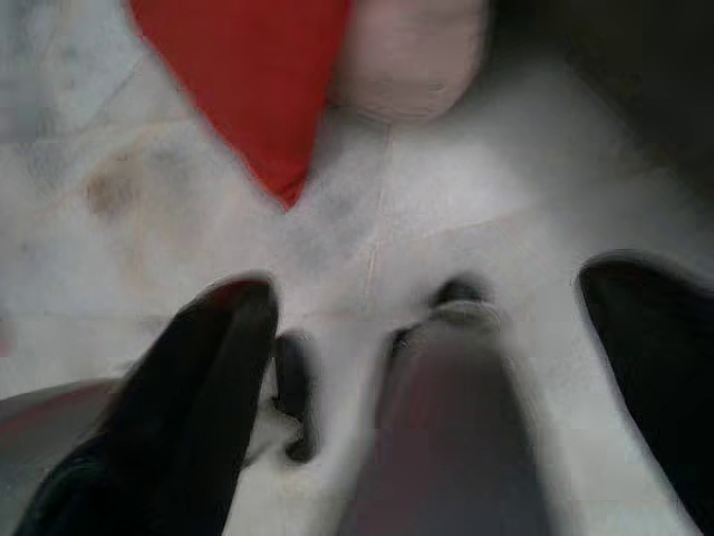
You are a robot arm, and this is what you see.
When you look at this photo, can you tell me which of the two, pixel (x=325, y=193) or pixel (x=200, y=353), is positioned farther away from the camera that took it?
pixel (x=325, y=193)
Find the real distance, not the image one, between pixel (x=275, y=494) and pixel (x=655, y=363). [cm] Roughly is fine.
73 cm
What's the range from the camera to pixel (x=88, y=170)? [cm] Roughly is fine.
77 cm
Estimate the distance from the camera to pixel (x=172, y=254). [cm] Roughly is fine.
73 cm
